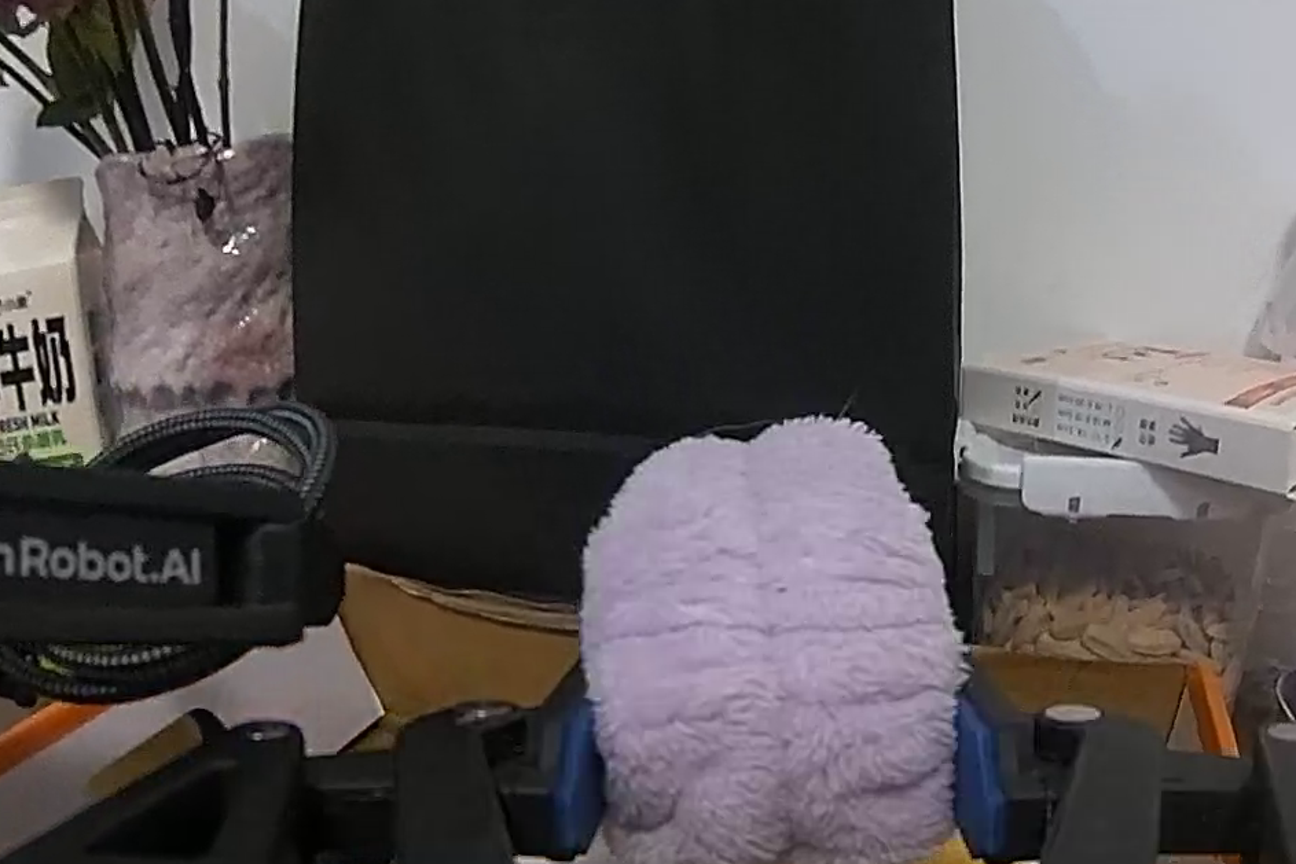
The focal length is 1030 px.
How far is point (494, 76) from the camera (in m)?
0.329
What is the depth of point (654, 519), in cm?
13.4
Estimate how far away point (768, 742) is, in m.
0.111
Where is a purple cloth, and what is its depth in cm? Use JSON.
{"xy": [764, 627], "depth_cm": 11.9}
